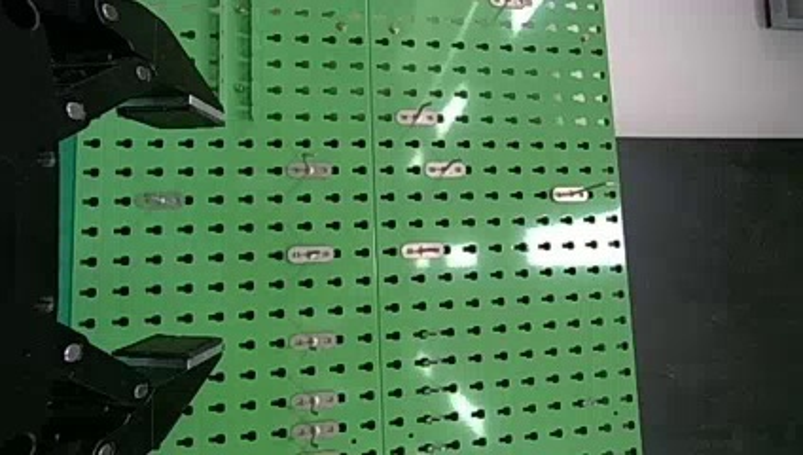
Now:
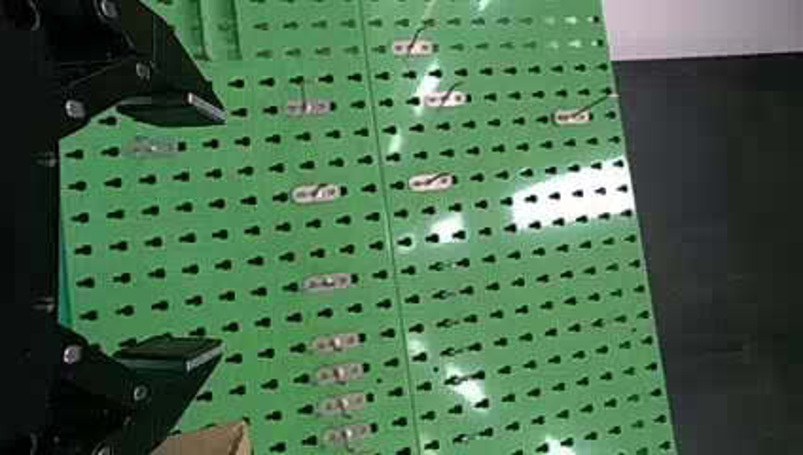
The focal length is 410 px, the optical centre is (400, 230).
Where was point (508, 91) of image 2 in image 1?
[509, 165]
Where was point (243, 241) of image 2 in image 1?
[238, 299]
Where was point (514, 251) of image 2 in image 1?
[500, 321]
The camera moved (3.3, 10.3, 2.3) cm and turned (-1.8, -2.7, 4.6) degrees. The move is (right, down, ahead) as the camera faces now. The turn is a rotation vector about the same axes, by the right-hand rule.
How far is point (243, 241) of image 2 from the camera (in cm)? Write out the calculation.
Same point in image 1: (238, 299)
Lens distortion: small
Without the rotation = (238, 299) rotated by (1.8, 2.7, -4.6) degrees = (266, 296)
Disparity in y = 296 - 241 = 55 px
Pixels from centre = 296 - 230 = 66 px
Depth = (focal length * move down - pixels from centre * move ahead) / disparity = (410 * 10.3 - 66 * 2.3) / 55 = (4223 - 151.8) / 55 = 4071.2 / 55 = 74.0 cm
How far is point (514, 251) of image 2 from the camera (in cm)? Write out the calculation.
Same point in image 1: (500, 321)
Lens distortion: small
Without the rotation = (500, 321) rotated by (1.8, 2.7, -4.6) degrees = (527, 300)
Disparity in y = 300 - 251 = 49 px
Pixels from centre = 300 - 230 = 70 px
Depth = (focal length * move down - pixels from centre * move ahead) / disparity = (410 * 10.3 - 70 * 2.3) / 49 = (4223 - 161) / 49 = 4062 / 49 = 82.9 cm
